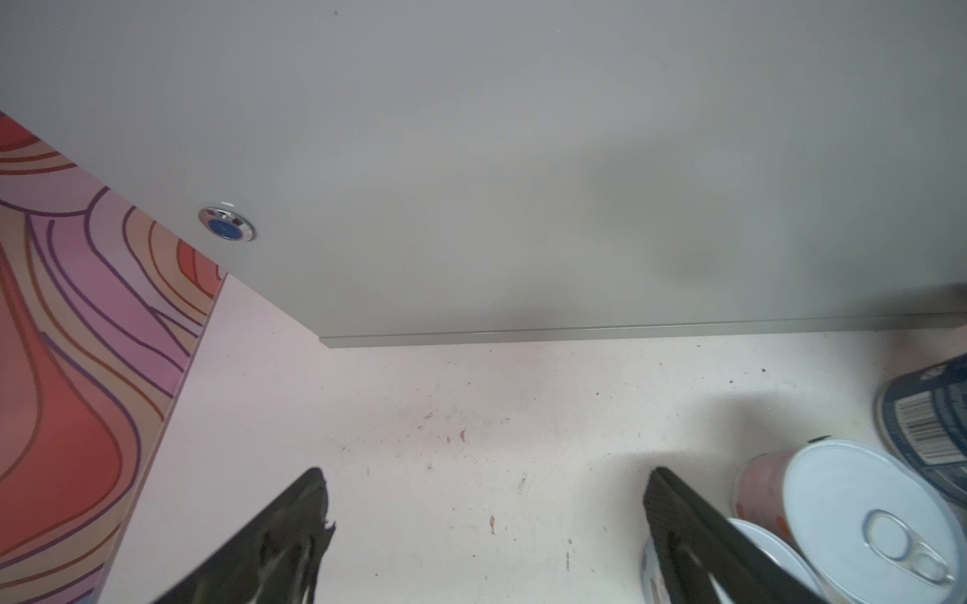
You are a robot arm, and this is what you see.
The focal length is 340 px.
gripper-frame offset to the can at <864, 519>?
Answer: 196 millimetres right, then 87 millimetres down, then 43 millimetres forward.
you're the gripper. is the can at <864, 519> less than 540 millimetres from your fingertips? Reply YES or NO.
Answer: YES.
